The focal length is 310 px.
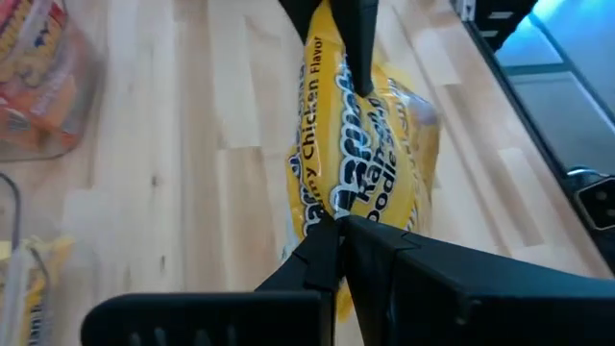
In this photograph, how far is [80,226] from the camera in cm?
26.0

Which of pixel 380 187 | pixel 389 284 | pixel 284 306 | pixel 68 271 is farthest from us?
pixel 68 271

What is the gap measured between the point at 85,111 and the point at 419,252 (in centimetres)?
36.5

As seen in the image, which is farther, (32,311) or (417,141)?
(32,311)

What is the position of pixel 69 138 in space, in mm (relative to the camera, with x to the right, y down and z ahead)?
(-227, -35, 290)

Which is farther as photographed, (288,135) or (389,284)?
(288,135)

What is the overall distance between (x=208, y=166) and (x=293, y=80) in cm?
15.3

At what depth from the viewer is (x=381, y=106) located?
13.2 cm

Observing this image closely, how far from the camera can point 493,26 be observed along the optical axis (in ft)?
2.07

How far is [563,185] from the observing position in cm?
34.4

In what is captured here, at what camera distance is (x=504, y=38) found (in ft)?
2.17

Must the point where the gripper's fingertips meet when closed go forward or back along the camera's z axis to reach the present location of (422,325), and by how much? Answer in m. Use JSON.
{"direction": "back", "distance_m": 0.064}

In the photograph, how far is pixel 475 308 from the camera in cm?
3.4

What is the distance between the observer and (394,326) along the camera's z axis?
0.188ft

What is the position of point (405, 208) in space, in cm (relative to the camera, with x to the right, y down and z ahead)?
(3.9, 1.3, 12.8)

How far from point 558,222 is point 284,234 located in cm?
29.2

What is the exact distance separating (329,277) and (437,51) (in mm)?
470

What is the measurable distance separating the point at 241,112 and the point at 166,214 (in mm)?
134

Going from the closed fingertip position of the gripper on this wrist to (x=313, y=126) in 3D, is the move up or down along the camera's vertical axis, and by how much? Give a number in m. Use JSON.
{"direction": "up", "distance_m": 0.037}

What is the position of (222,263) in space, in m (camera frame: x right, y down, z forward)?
(-0.074, 0.074, 0.263)

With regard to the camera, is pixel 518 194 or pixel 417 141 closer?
pixel 417 141

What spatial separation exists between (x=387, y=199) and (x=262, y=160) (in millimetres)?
213

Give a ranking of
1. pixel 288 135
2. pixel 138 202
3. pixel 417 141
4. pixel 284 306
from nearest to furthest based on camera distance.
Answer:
pixel 284 306
pixel 417 141
pixel 138 202
pixel 288 135

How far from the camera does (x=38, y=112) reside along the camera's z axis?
0.25m

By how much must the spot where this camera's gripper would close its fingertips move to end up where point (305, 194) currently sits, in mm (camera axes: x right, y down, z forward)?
(-12, -13, 1)

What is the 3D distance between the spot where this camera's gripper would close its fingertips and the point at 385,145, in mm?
38

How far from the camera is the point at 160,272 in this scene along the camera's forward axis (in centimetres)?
25.3
